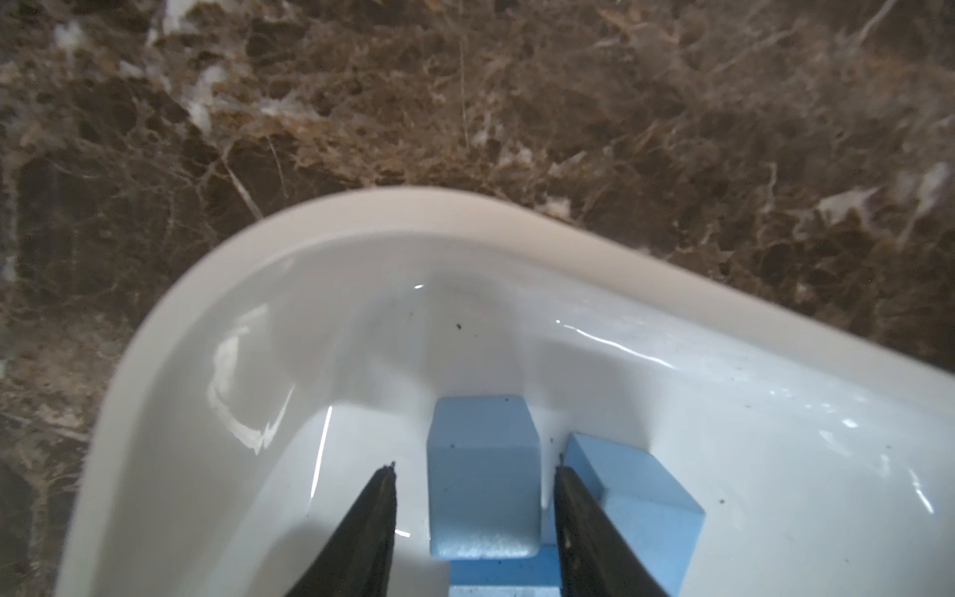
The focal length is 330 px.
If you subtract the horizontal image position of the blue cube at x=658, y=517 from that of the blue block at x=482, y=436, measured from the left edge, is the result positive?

no

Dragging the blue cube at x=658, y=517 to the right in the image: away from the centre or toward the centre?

away from the centre

